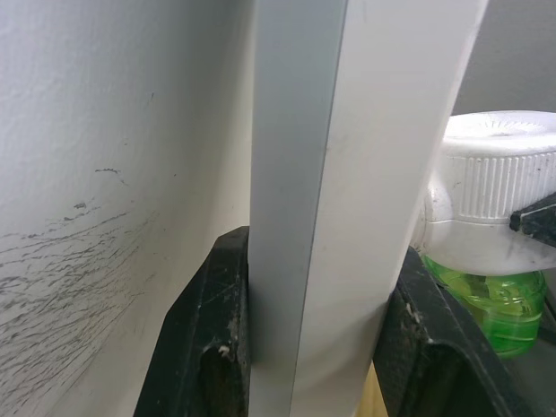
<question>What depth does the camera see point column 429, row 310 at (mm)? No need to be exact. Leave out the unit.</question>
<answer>61</answer>
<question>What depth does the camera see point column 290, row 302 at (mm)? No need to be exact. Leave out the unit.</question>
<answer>65</answer>
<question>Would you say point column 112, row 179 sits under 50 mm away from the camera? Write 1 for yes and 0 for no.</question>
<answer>0</answer>
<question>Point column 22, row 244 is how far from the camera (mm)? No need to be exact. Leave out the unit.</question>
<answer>67</answer>
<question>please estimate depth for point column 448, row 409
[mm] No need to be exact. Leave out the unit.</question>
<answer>59</answer>
